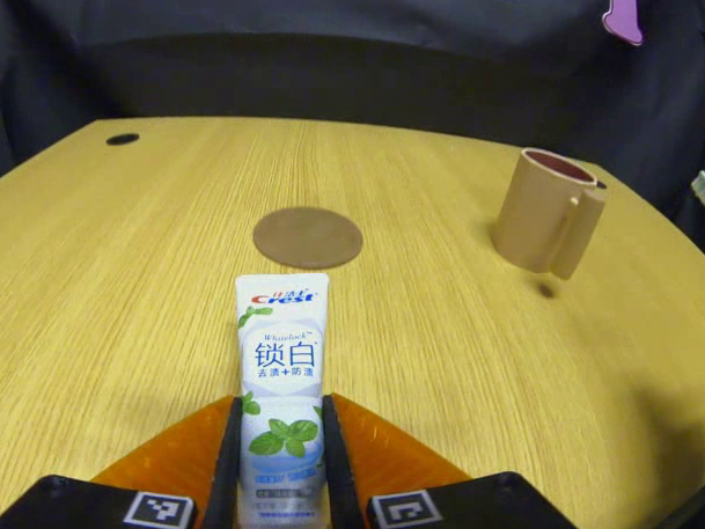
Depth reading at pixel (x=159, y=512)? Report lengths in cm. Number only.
5.7
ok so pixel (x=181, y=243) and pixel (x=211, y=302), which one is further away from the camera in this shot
pixel (x=181, y=243)
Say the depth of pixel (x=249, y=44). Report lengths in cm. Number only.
47.5
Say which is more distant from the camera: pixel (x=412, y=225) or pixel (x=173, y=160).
pixel (x=173, y=160)
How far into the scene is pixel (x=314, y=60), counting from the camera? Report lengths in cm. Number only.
51.3
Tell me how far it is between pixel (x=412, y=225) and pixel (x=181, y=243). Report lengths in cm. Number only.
20.0
